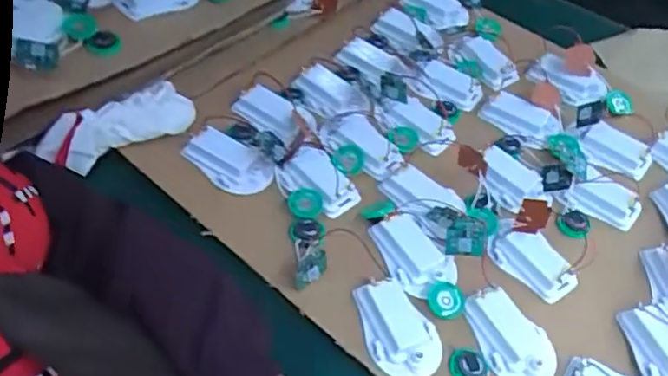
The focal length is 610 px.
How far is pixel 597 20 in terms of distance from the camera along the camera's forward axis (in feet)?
2.50

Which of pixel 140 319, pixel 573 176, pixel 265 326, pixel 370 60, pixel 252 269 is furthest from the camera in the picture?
pixel 370 60

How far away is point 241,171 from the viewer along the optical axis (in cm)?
50.7

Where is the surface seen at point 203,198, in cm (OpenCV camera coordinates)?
(-10.7, 0.9, 50.3)

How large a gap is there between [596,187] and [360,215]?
206 millimetres

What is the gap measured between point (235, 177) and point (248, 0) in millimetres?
180

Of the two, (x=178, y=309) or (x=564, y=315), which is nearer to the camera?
(x=178, y=309)

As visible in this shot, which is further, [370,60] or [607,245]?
[370,60]

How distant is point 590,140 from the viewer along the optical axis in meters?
0.57

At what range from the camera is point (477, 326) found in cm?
46.2

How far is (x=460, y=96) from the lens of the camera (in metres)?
0.60

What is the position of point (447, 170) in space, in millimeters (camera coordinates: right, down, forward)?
(101, -16, 544)

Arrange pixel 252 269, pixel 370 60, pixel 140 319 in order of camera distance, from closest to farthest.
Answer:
pixel 140 319 → pixel 252 269 → pixel 370 60

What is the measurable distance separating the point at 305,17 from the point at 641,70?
368 mm

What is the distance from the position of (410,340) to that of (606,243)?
19.4 centimetres

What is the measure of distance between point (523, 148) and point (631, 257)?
0.446 feet

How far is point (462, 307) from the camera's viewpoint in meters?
0.47

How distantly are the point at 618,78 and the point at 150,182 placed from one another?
1.585 feet

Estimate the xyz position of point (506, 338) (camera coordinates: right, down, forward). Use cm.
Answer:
(12.8, 11.2, 45.5)

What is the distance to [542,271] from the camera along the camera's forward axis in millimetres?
485

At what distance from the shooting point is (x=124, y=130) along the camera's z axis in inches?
20.19

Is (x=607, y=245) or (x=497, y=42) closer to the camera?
(x=607, y=245)

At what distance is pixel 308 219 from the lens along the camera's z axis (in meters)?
0.49
